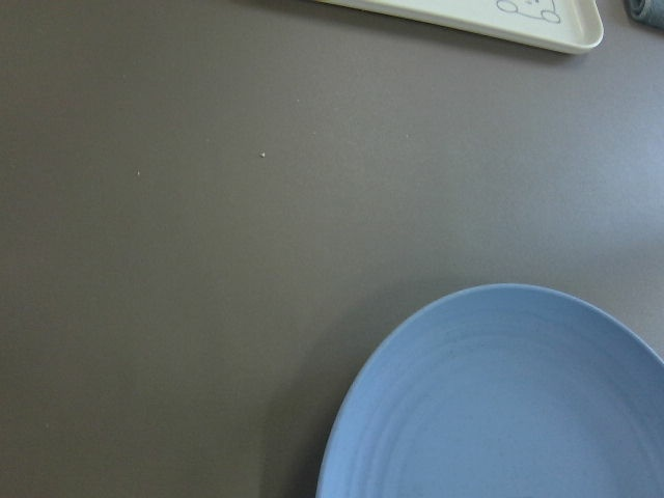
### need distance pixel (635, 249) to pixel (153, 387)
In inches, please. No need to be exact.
12 inches

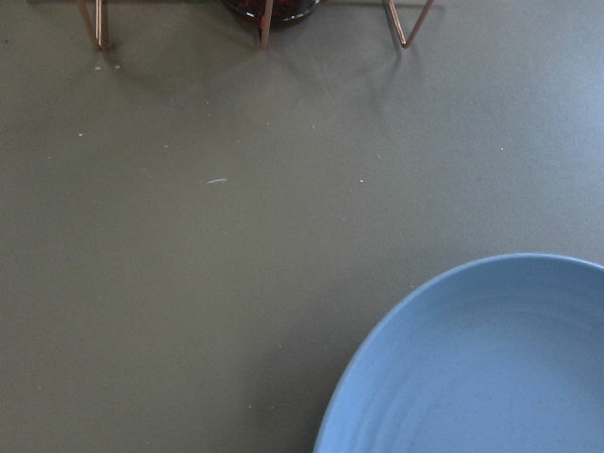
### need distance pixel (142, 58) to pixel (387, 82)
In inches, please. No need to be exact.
6 inches

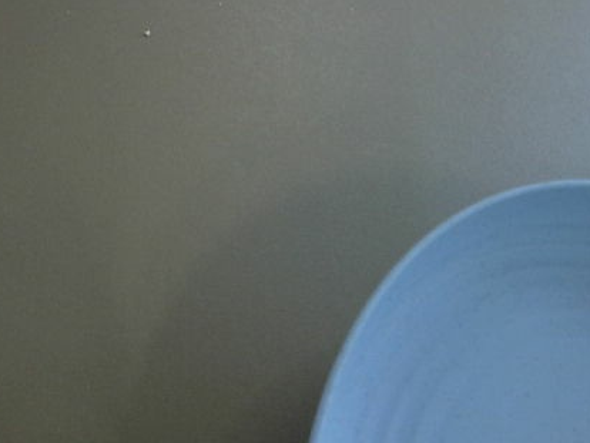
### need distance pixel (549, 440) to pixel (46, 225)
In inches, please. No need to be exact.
7 inches

